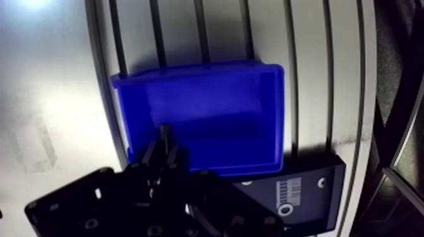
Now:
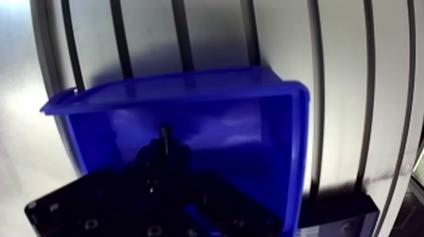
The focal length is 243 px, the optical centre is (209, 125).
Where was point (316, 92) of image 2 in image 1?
[291, 76]
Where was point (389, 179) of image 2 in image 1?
[353, 143]
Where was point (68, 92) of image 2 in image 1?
[121, 73]
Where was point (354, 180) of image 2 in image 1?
[324, 142]
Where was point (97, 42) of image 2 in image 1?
[139, 39]
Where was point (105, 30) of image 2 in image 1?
[146, 31]
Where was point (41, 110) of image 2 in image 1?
[108, 82]
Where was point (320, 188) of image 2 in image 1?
[299, 148]
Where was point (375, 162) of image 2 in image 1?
[339, 128]
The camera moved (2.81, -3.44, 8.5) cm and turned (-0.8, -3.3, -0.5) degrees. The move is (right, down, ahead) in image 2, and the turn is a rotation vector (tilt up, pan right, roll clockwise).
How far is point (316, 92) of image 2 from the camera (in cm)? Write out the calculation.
In image 1: (291, 76)
Lens distortion: too large to triangulate
Estimated depth ≈ 18.1 cm
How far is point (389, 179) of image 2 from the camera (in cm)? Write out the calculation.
In image 1: (353, 143)
Lens distortion: too large to triangulate
Estimated depth ≈ 19.9 cm
